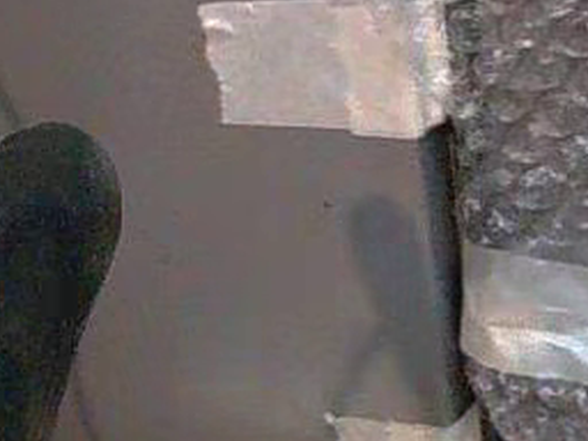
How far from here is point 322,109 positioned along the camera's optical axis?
0.223m

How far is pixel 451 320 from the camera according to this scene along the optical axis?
25.2 centimetres

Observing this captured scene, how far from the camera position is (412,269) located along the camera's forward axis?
242mm

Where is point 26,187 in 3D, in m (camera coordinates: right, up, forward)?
(-0.023, 0.003, 0.082)

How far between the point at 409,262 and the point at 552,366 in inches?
1.70

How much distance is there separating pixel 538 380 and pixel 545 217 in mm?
47

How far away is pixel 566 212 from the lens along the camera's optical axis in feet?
0.661

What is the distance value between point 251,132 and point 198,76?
20 millimetres

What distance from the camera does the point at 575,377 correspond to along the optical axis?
21.9 cm

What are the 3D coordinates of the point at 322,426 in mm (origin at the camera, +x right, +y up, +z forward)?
(10, -66, 314)

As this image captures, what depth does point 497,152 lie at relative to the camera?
0.203m

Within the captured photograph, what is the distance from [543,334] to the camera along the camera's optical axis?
0.223m

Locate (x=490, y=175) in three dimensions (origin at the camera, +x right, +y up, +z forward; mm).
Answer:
(44, 10, 208)

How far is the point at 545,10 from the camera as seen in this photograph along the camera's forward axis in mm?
178

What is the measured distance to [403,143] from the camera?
0.711 feet
